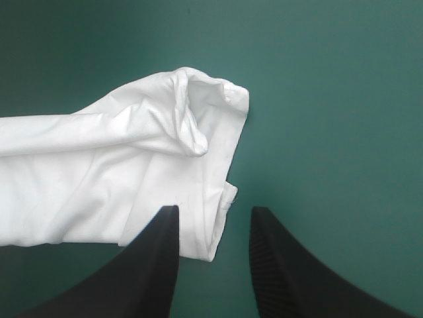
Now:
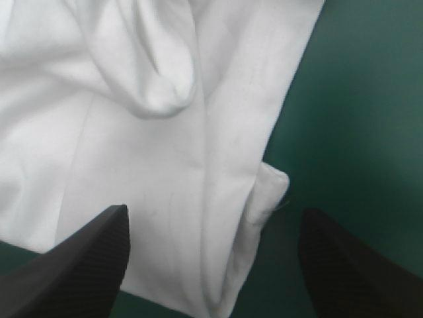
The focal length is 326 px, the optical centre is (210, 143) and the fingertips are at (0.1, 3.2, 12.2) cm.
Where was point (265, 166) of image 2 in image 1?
[227, 183]
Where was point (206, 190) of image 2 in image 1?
[203, 193]
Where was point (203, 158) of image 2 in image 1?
[202, 179]
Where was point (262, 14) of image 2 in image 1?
[222, 123]
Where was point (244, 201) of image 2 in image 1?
[219, 198]
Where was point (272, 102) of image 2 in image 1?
[228, 157]
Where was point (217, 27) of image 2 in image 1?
[206, 127]
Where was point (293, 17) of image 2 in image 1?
[234, 124]
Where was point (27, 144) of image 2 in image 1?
[114, 177]
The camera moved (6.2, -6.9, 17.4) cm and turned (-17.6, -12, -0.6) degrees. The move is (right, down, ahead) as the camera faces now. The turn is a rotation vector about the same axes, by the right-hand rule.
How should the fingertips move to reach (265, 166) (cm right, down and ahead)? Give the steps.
Match in image 1: (227, 183)
Lens distortion: small
With the camera's turn undone = (227, 183) rotated by (17.6, 12, 0.6) degrees = (298, 82)
Parallax in y = 82 - 166 = -84 px
Pixels from centre = 82 - 143 = -61 px
Depth = (focal length × move down - pixels from centre × move ahead) / parallax = (326 × (-6.9) - (-61) × 17.4) / (-84) = (-2249.4 - (-1061.4)) / (-84) = -1188 / (-84) = 14.1 cm
Right of the camera = (x - centre x) × depth / focal length = (265 - 210) × 14.1 / 326 = 2.4 cm
Down from the camera = (y - centre y) × depth / focal length = (166 - 143) × 14.1 / 326 = 1.0 cm
From the fingertips = (right, down, depth) - fingertips = (2.4, 1.0, 14.1) - (0.1, 3.2, 12.2) = (2.3, -2.2, 1.9) cm
Would closing now pinch that exact spot? no
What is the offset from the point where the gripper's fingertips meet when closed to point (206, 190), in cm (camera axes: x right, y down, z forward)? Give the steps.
Match in image 1: (203, 193)
Lens distortion: small
With the camera's turn undone = (203, 193) rotated by (17.6, 12, 0.6) degrees = (273, 92)
Parallax in y = 92 - 190 = -98 px
Pixels from centre = 92 - 143 = -51 px
Depth = (focal length × move down - pixels from centre × move ahead) / parallax = (326 × (-6.9) - (-51) × 17.4) / (-98) = (-2249.4 - (-887.4)) / (-98) = -1362 / (-98) = 13.9 cm
Right of the camera = (x - centre x) × depth / focal length = (206 - 210) × 13.9 / 326 = -0.2 cm
Down from the camera = (y - centre y) × depth / focal length = (190 - 143) × 13.9 / 326 = 2.0 cm
From the fingertips = (right, down, depth) - fingertips = (-0.2, 2.0, 13.9) - (0.1, 3.2, 12.2) = (-0.3, -1.2, 1.7) cm
Would closing now pinch that exact spot? no
